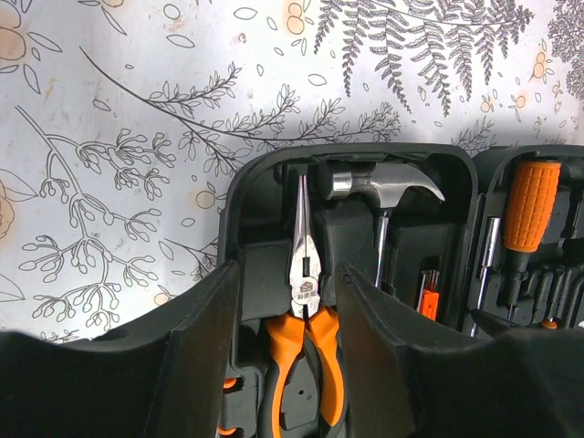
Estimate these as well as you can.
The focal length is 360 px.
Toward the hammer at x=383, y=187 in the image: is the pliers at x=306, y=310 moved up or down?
up
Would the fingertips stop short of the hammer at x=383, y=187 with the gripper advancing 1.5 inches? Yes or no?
yes
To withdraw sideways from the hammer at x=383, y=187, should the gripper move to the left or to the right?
left
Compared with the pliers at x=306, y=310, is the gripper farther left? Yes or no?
yes
